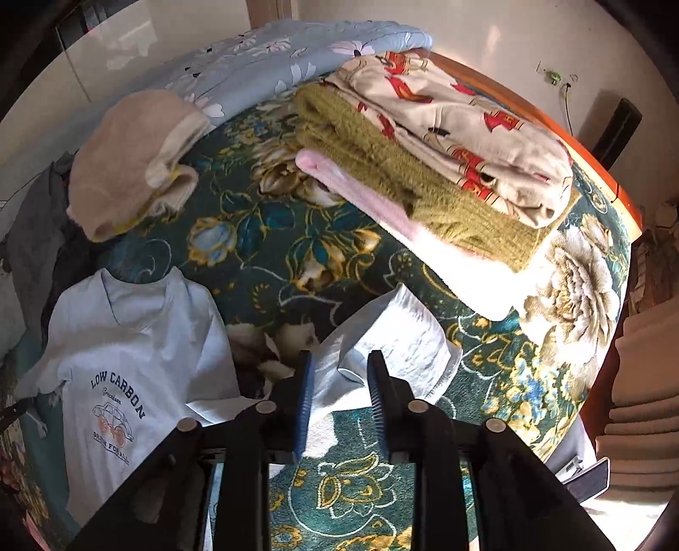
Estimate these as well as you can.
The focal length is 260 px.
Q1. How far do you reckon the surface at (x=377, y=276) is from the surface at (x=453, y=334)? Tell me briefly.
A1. Best guess: 0.097 m.

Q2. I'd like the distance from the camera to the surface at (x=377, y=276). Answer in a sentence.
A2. The camera is 0.261 m from the surface at (x=377, y=276).

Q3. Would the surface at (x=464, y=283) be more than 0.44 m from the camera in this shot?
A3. no

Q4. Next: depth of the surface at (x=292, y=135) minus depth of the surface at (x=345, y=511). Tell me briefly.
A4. 0.180 m farther.

